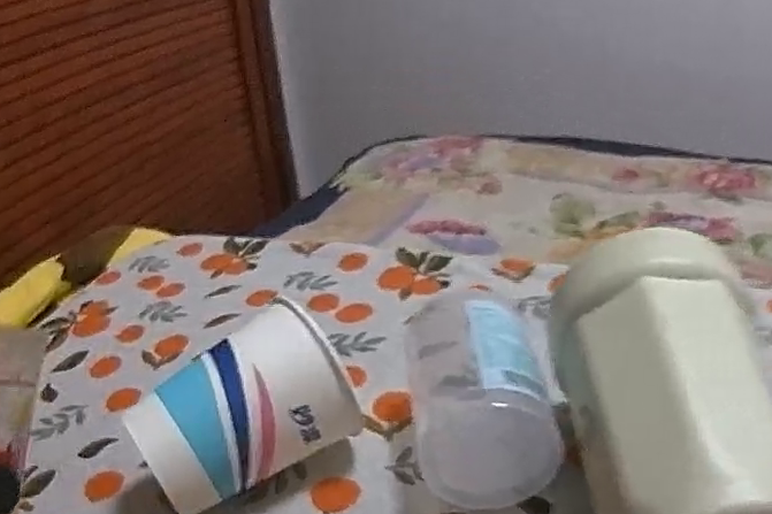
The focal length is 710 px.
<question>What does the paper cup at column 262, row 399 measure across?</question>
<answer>The paper cup at column 262, row 399: about 5.6 cm.</answer>
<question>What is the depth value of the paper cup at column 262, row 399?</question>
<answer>Approximately 26.3 cm.</answer>
